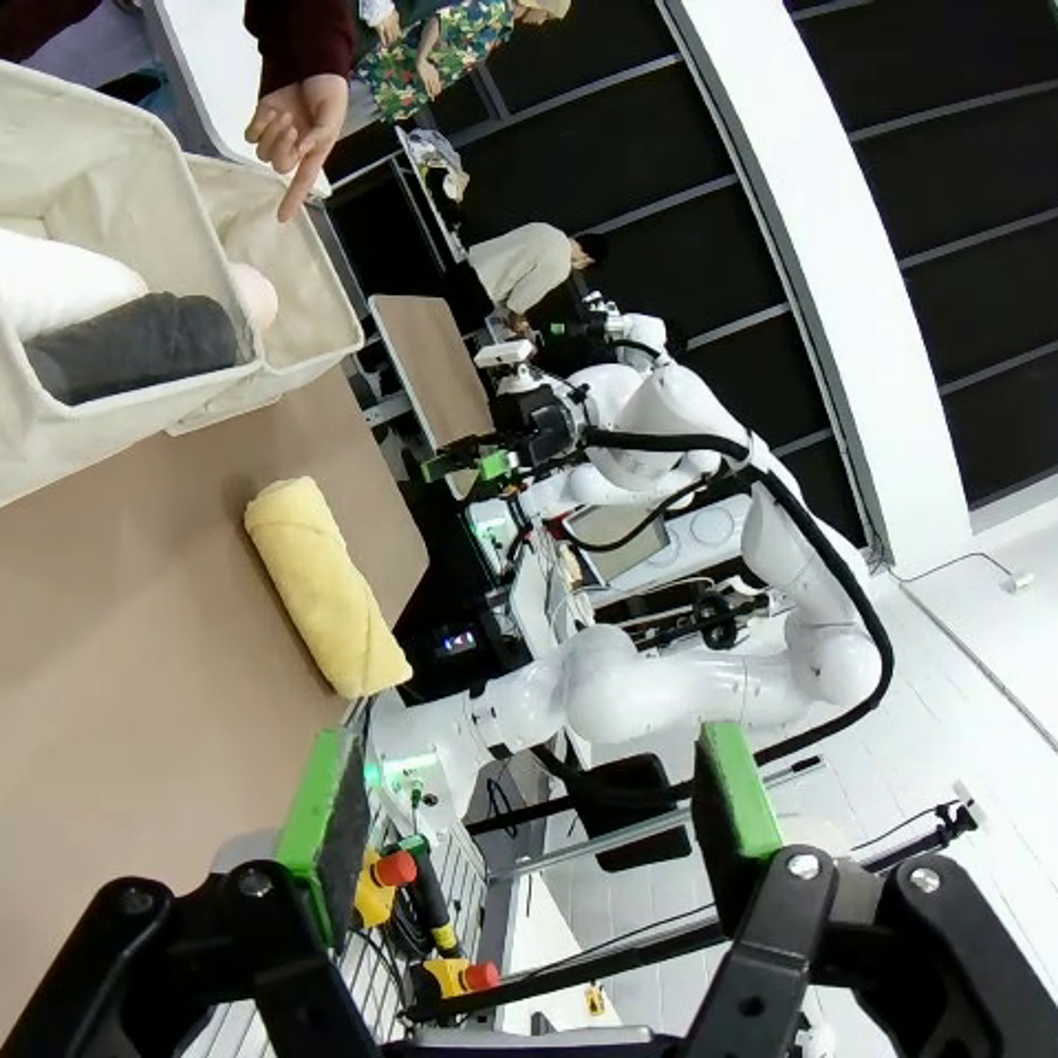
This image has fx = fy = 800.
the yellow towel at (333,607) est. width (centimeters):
7.4
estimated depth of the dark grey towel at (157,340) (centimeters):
46.2
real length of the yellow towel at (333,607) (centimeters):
21.4
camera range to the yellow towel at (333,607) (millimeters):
715
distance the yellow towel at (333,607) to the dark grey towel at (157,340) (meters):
0.320
